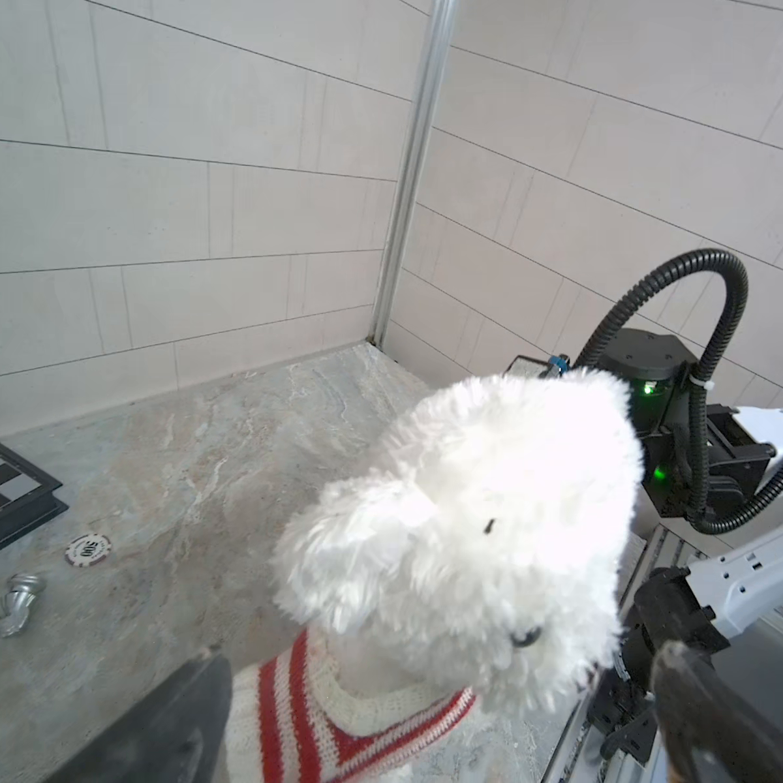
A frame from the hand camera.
Tell me the sideways offset of the red-and-white striped knit sweater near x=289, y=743 relative to the end effector. [mm] Positive means right.
-61

Camera-to-red-and-white striped knit sweater range, in mm?
181

What's the tool-frame vertical offset between the gripper's line and the red-and-white striped knit sweater, in mm? Count up as positive.
-107

